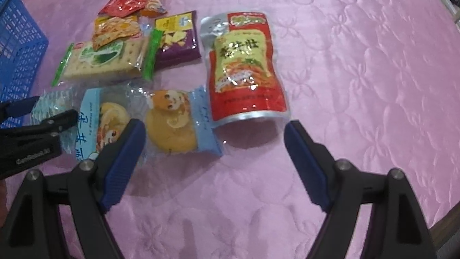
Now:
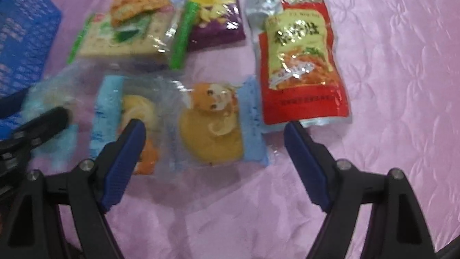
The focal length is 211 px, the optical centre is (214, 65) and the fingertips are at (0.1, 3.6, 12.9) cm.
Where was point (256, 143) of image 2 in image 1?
[207, 135]
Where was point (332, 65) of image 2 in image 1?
[270, 72]
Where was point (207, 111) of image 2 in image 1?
[165, 110]
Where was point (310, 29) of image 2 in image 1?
[250, 44]
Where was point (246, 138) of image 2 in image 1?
[198, 131]
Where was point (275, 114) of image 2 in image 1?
[220, 111]
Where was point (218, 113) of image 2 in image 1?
[173, 111]
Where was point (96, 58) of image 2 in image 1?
[79, 77]
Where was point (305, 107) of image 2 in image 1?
[243, 104]
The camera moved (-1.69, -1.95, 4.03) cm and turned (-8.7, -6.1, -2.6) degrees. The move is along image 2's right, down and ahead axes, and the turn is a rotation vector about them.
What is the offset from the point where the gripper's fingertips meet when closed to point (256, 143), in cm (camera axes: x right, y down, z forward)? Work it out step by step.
Match in image 1: (207, 135)
Lens distortion: small
Corrected for the turn = (207, 135) rotated by (8.7, 6.1, 2.6) degrees = (227, 101)
Disparity in y = 101 - 143 = -42 px
Pixels from centre = 101 - 65 = 36 px
Depth = (focal length · move down - pixels from centre · move ahead) / disparity = (211 · (-1.95) - 36 · 4.03) / (-42) = (-411.45 - 145.08) / (-42) = -556.53 / (-42) = 13.3 cm
Right of the camera ≈ 2.8 cm
Down from the camera ≈ 5.2 cm
From the fingertips = (right, down, depth) - fingertips = (2.8, 5.2, 13.3) - (0.1, 3.6, 12.9) = (2.7, 1.6, 0.4) cm
Between the fingers? maybe
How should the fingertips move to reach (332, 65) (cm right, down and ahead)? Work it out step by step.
Match in image 1: (270, 72)
Lens distortion: too large to triangulate
Estimated depth ≈ 14.2 cm
Right of the camera ≈ 9.0 cm
Down from the camera ≈ 0.0 cm
From the fingertips = (right, down, depth) - fingertips = (9.0, 0.0, 14.2) - (0.1, 3.6, 12.9) = (8.9, -3.6, 1.3) cm
Between the fingers? no
